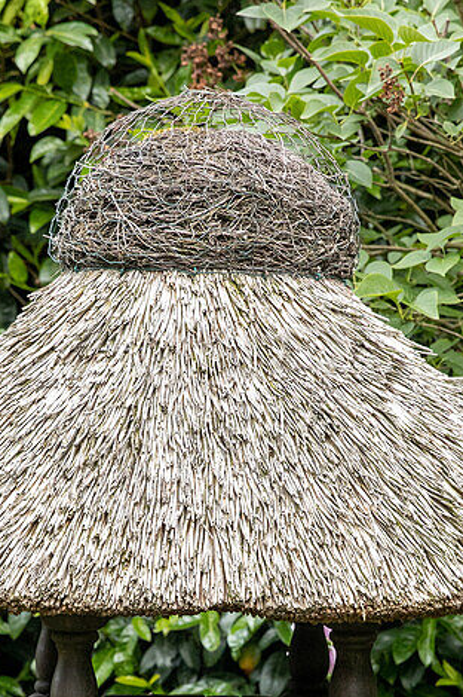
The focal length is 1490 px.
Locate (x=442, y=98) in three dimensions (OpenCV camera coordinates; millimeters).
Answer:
(446, -522, 3259)

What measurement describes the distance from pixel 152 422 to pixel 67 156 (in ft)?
7.49

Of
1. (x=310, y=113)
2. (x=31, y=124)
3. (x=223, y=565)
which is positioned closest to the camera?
(x=223, y=565)

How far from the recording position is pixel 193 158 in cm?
239

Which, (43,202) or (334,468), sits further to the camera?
(43,202)

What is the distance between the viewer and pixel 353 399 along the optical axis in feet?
7.50

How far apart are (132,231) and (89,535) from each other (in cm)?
53

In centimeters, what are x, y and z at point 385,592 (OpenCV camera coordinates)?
(21, 34, 204)

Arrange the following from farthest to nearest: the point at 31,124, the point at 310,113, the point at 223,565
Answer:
the point at 31,124
the point at 310,113
the point at 223,565

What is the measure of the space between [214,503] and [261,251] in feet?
1.53

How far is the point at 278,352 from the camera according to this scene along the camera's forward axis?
2.28 m

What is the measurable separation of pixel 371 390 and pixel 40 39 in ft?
7.45

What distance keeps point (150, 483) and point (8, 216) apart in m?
2.43

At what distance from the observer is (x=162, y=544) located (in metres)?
2.03

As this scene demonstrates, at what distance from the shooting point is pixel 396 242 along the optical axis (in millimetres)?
3709

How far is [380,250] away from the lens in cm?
345

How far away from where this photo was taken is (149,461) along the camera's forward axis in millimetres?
2134

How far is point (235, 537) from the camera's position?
204 centimetres

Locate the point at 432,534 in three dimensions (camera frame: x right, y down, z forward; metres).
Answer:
(0.29, 0.27, 2.16)

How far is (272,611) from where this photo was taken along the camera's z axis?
2001 millimetres

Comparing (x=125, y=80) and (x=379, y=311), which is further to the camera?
(x=125, y=80)

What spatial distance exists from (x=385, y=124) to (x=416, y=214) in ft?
0.89

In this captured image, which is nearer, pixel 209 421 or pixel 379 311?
pixel 209 421
